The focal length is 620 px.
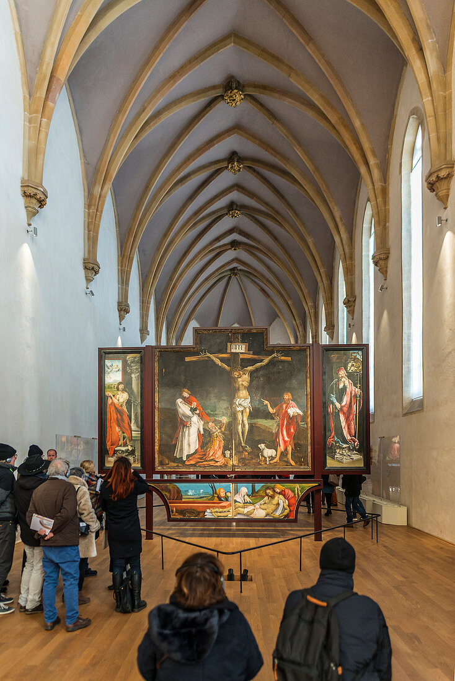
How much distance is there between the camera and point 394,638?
205 inches

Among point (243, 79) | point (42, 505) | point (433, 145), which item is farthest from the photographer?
point (243, 79)

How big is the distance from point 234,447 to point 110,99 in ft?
28.6

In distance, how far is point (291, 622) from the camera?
8.60 feet

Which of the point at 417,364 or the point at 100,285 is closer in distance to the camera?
the point at 417,364

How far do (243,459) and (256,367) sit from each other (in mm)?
1673

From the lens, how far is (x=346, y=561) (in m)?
2.80

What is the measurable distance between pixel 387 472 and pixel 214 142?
11712 millimetres

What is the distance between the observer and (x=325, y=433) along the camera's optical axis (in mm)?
11188

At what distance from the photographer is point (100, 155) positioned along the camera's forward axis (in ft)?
49.9

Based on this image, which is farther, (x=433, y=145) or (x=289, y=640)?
(x=433, y=145)

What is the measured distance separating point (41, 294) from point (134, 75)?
5844 mm

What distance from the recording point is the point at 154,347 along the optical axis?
11.3m

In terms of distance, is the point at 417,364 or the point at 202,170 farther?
the point at 202,170

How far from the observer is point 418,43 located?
11023 mm

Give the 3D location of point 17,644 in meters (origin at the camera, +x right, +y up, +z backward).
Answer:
(-1.72, -2.49, -5.08)

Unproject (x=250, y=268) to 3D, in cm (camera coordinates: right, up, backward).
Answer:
(122, 378, -3253)

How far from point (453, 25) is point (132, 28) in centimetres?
678

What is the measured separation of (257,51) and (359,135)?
3388 mm

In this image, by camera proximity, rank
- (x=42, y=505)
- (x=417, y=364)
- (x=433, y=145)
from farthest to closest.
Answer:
(x=417, y=364), (x=433, y=145), (x=42, y=505)

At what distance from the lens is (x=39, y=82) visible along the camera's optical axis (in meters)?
11.1

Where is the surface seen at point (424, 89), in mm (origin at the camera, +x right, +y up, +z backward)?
(3456, 4400, -10867)

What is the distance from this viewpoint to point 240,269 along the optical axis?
33.3 meters
